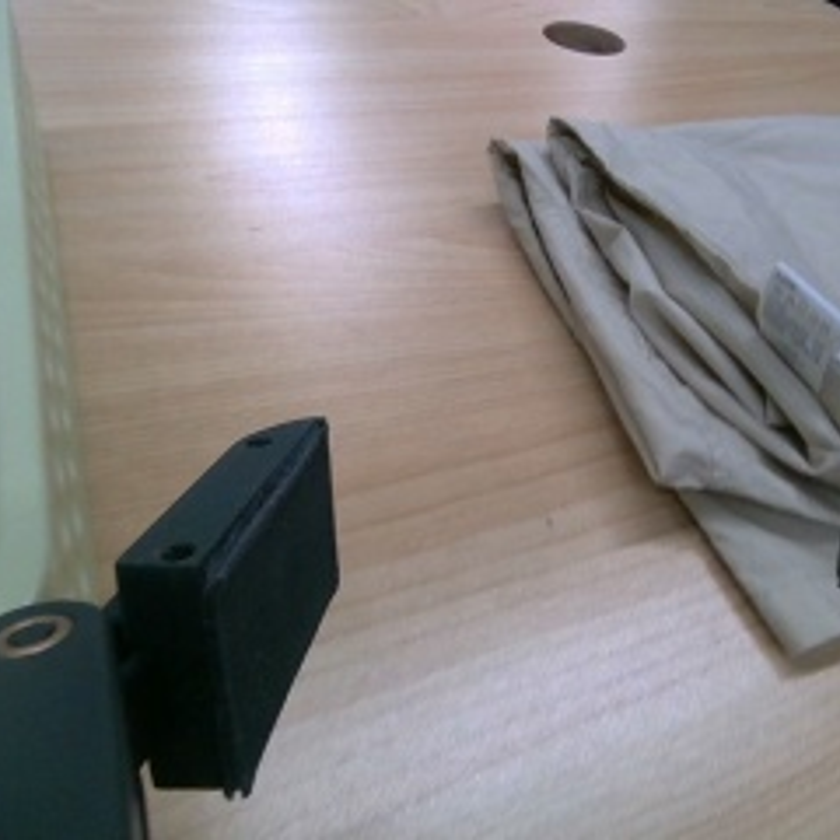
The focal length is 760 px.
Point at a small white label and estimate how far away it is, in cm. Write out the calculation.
Position in the image: (806, 323)
Endpoints: (764, 288), (831, 355)
Size in pixels = sqrt((831 - 764)^2 + (355 - 288)^2) = 95 px
True size: about 2.5 cm
Distance from the camera = focal length * true size / size in pixels = 760 * 2.5 / 95 = 20.0 cm
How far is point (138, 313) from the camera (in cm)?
22.7
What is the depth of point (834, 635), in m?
0.17
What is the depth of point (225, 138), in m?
0.31
